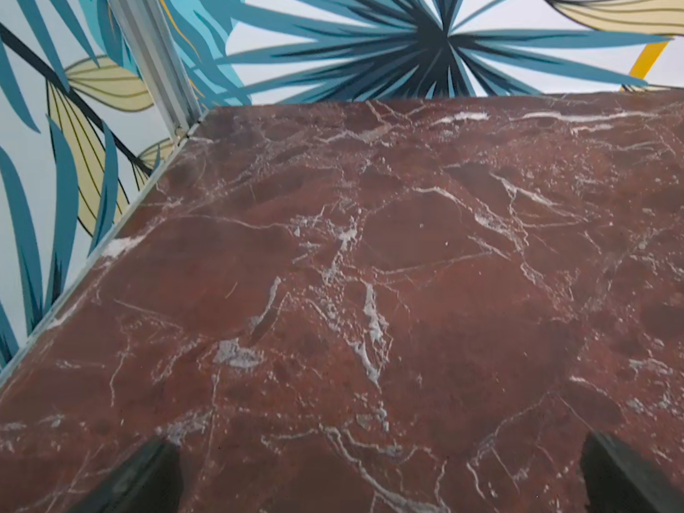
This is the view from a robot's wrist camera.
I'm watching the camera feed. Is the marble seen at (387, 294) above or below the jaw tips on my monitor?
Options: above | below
above
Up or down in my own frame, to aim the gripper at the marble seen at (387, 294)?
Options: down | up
down
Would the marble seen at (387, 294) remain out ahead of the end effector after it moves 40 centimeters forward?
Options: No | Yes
No
